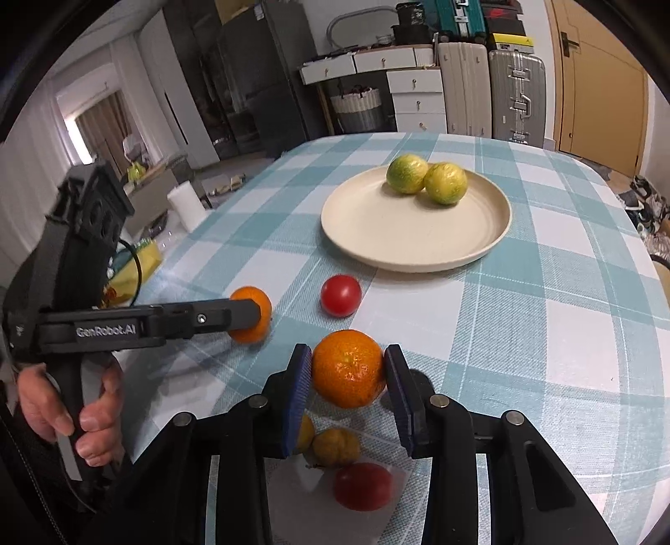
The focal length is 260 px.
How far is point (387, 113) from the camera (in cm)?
173.9
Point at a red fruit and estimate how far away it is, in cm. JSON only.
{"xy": [362, 486], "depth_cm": 10.3}
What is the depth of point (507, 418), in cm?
6.5
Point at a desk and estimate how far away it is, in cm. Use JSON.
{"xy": [565, 336], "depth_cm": 14.8}
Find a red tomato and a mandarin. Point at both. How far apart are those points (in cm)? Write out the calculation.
Red tomato: pixel (340, 294), depth ≈ 19.4 cm
Mandarin: pixel (349, 374), depth ≈ 12.0 cm
Difference in the image plane ≈ 3.8 cm
Depth difference = 19.4 - 12.0 = 7.4 cm
Distance = √(difference in the image plane² + depth difference²) = √(3.8² + 7.4²) = 8.3 cm
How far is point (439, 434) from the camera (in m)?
0.07
